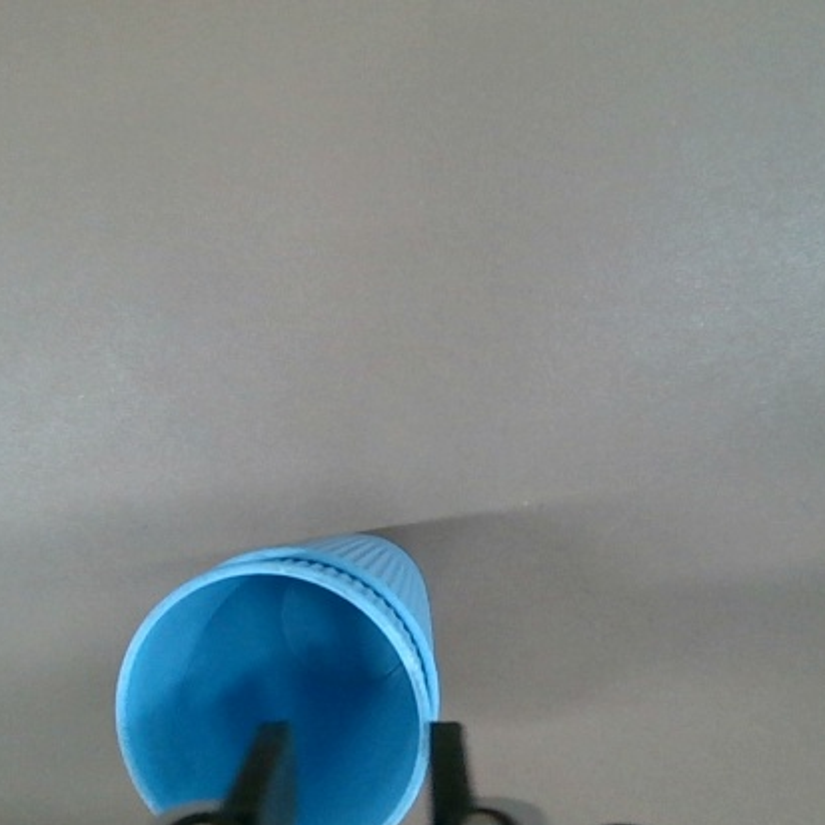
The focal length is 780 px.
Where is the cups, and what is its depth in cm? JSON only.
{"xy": [274, 700], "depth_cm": 26.7}
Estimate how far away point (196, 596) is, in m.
0.21
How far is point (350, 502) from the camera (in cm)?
31.1
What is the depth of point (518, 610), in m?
0.31
